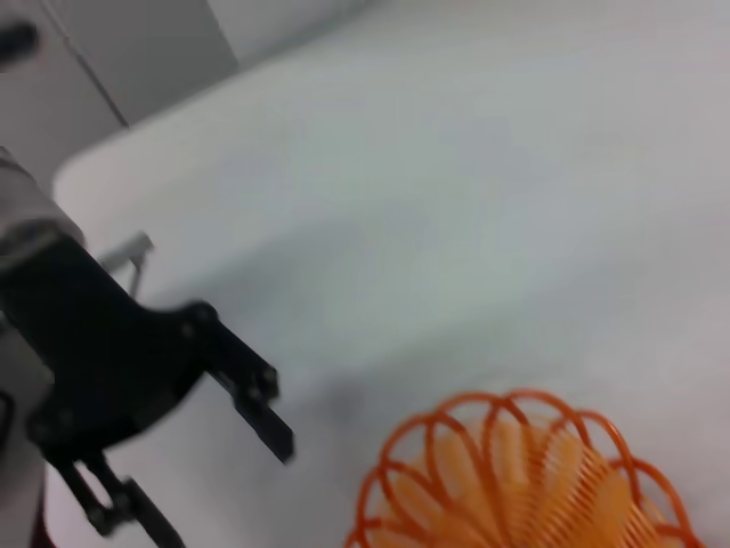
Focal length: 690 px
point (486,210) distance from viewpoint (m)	0.423
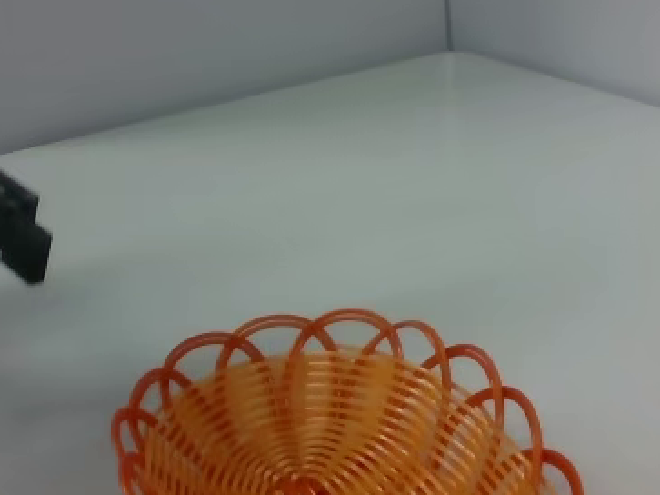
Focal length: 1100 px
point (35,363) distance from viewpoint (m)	0.477
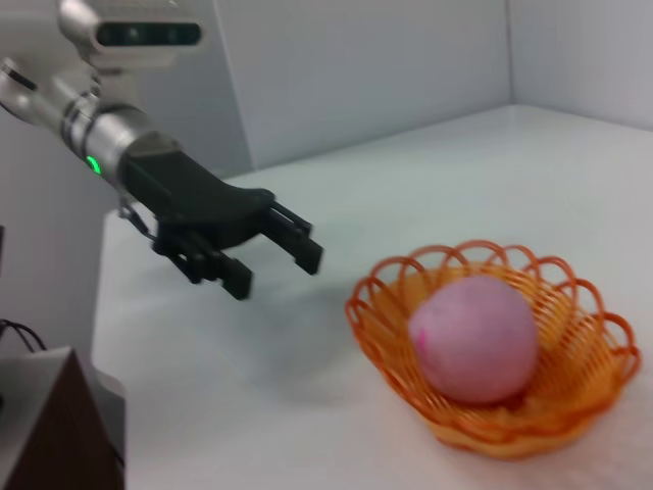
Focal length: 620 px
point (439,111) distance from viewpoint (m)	0.881
